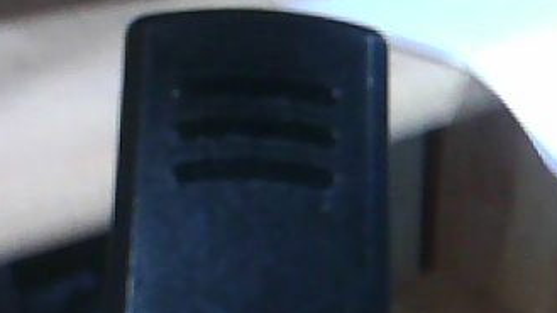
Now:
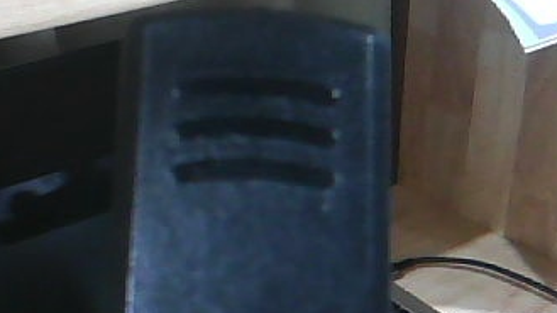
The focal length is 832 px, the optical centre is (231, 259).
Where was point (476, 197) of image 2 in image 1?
[515, 288]
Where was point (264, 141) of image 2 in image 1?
moved
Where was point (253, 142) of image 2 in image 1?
moved
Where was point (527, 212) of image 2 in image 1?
out of view
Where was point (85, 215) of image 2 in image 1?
out of view
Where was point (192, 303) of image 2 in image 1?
moved
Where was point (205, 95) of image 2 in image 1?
moved
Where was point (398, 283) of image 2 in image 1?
out of view
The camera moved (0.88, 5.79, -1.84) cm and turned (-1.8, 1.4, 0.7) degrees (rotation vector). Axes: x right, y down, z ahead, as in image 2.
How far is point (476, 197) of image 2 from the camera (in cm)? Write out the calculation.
Match in image 1: (515, 288)
Lens distortion: small
With the camera's turn undone = (515, 288) rotated by (1.8, -1.4, -0.7) degrees = (493, 258)
Shift in y = 258 - 197 = 61 px
Pixels from centre = 258 - 259 = -1 px
Depth = (focal length * move down - pixels from centre * move ahead) / shift = (832 * 5.79 - (-1) * (-1.84)) / 61 = (4817.28 - 1.84) / 61 = 4815.44 / 61 = 78.9 cm
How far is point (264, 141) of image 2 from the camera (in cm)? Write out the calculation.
Match in image 1: it moved, so can't triangulate
Estimated depth: about 8.9 cm
